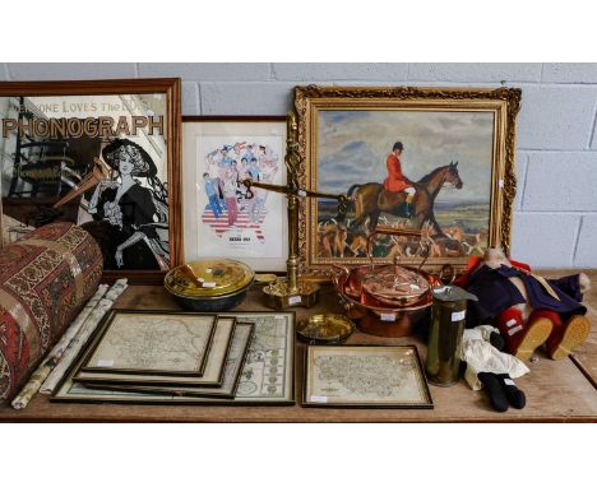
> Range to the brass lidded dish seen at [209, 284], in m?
2.70
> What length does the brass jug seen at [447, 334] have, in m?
0.26
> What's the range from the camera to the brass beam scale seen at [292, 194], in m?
2.70
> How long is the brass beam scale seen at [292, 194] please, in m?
0.58
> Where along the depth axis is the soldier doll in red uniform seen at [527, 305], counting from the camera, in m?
2.49
